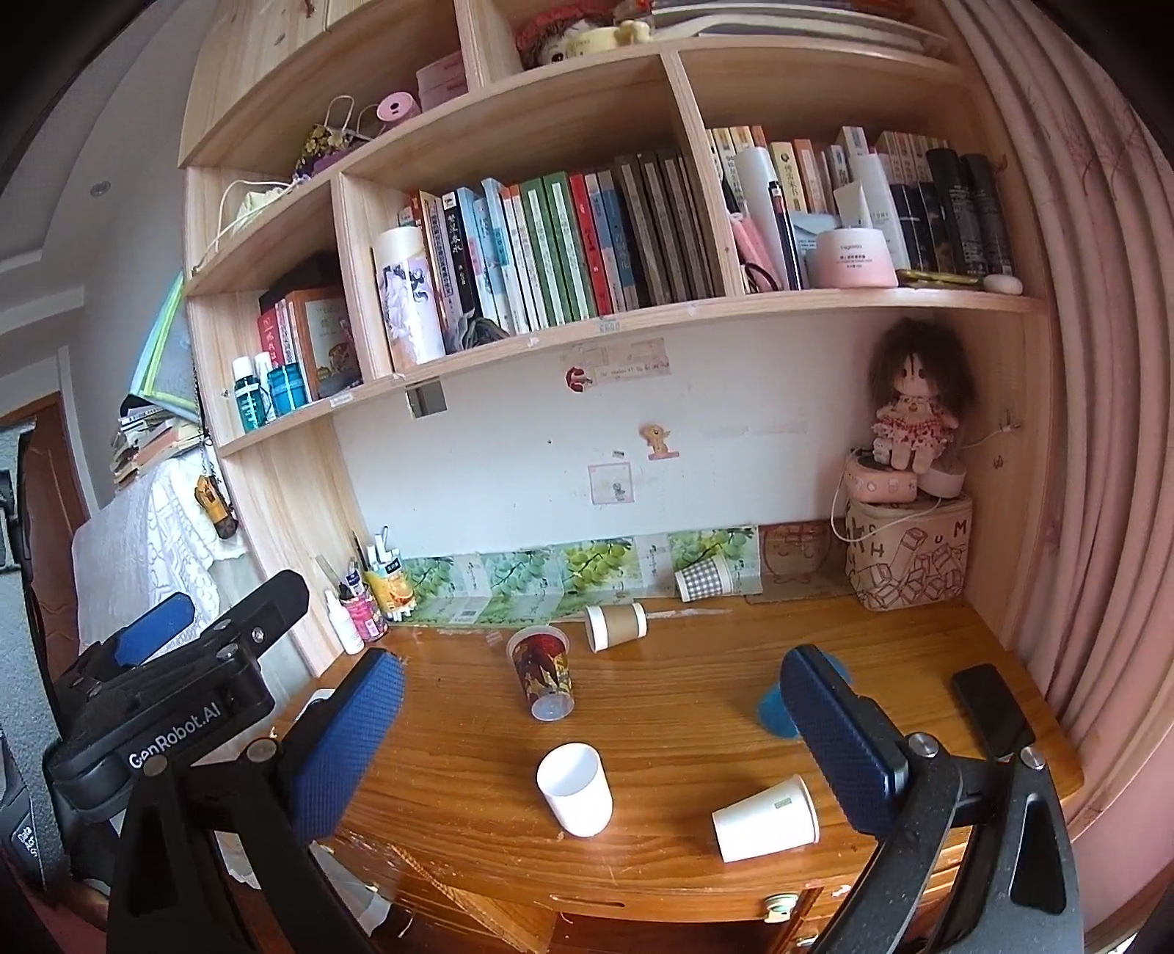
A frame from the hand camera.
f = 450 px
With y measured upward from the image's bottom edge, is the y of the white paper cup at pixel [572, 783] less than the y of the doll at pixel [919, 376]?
yes
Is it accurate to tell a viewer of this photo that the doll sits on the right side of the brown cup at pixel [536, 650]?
yes
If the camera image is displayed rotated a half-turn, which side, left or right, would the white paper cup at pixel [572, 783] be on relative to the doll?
right
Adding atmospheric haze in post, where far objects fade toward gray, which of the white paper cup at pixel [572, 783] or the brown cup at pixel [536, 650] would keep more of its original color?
the white paper cup
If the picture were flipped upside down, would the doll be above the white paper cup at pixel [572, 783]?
no
